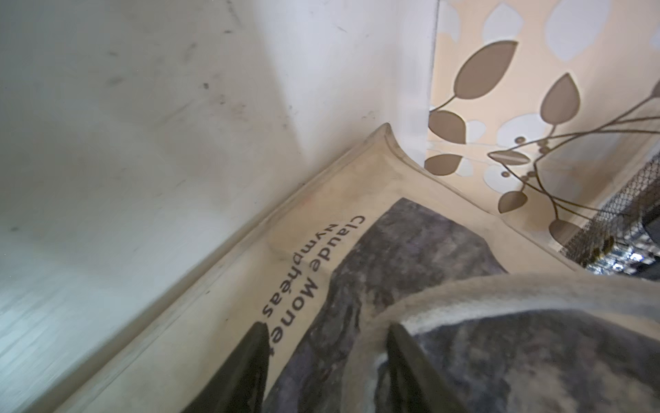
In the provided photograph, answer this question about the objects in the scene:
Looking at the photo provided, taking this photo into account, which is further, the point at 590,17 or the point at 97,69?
the point at 590,17

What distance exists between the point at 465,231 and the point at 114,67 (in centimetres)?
22.0

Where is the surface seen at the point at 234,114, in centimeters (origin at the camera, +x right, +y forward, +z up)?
(-5.6, 13.5, 5.0)

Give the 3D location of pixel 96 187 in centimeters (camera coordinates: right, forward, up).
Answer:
(-9.6, 9.5, 0.7)

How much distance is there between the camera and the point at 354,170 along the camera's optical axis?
0.23 m

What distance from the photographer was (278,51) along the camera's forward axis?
14.7 centimetres

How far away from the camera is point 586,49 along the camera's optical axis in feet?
1.12

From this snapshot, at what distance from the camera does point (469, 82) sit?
451 mm

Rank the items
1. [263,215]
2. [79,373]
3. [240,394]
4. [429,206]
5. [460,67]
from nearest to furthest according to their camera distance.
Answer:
[240,394], [79,373], [263,215], [429,206], [460,67]

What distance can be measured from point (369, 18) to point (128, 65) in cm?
21.0

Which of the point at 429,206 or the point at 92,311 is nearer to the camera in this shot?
the point at 92,311

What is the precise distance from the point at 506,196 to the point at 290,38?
63.3cm

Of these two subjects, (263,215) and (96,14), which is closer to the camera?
(96,14)

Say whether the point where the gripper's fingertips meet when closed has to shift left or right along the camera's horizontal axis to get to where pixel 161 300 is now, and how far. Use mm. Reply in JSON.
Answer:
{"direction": "left", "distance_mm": 94}

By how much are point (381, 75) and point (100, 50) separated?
0.843 feet

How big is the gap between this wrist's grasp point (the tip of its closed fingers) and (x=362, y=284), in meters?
0.06

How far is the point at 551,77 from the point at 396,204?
16.35 inches

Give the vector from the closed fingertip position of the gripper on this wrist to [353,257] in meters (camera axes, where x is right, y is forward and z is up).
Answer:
(0.018, 0.069, 0.017)

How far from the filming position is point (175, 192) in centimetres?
12.0

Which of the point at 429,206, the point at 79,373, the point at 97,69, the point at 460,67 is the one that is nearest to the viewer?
the point at 97,69

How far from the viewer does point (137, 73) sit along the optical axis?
0.10 metres

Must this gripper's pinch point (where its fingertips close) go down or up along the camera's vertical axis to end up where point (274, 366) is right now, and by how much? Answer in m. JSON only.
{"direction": "down", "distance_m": 0.037}

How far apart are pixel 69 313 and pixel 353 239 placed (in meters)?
0.15

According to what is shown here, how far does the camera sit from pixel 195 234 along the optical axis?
5.33 inches

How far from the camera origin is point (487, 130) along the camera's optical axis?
0.49 meters

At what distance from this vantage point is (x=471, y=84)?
451mm

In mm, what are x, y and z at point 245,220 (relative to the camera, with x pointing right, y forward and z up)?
(-59, 163, -10)
